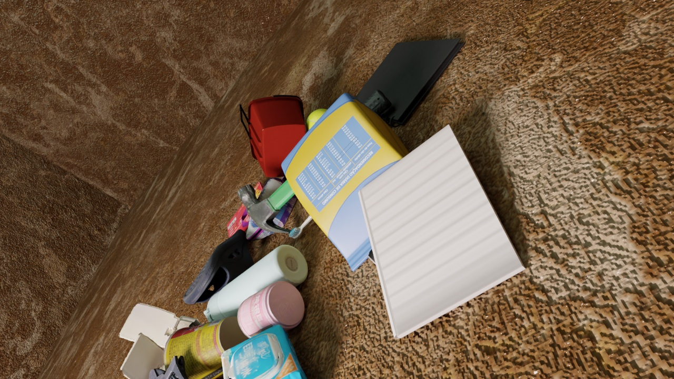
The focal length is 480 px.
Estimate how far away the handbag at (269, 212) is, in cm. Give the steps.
Edge pixels: (270, 178), (269, 234)
Actual span ~ 11.6 cm
Span in the image = sqrt((270 - 269)**2 + (234 - 178)**2) = 56 px
Distance from the camera = focal length * actual span / span in the image = 480 * 11.6 / 56 = 99.4 cm
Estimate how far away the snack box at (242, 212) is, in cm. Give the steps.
Edge pixels: (262, 188), (227, 235)
Actual span ~ 13.5 cm
Span in the image = sqrt((262 - 227)**2 + (235 - 188)**2) = 59 px
Distance from the camera = focal length * actual span / span in the image = 480 * 13.5 / 59 = 109.8 cm
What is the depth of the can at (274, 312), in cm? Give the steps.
Edge pixels: (237, 315), (304, 302)
Actual span ~ 9.6 cm
Span in the image = sqrt((304 - 237)**2 + (315 - 302)**2) = 68 px
Distance from the camera = focal length * actual span / span in the image = 480 * 9.6 / 68 = 67.8 cm
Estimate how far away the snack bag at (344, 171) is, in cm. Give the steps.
Edge pixels: (283, 160), (371, 248)
Actual span ~ 17.4 cm
Span in the image = sqrt((371 - 283)**2 + (248 - 160)**2) = 124 px
Distance from the camera = focal length * actual span / span in the image = 480 * 17.4 / 124 = 67.4 cm
